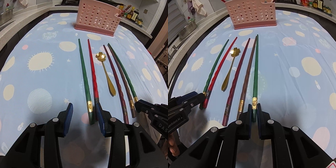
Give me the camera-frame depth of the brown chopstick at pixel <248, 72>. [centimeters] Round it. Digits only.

16

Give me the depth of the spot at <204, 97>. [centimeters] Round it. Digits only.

14

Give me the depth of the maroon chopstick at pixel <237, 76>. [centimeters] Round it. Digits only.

16

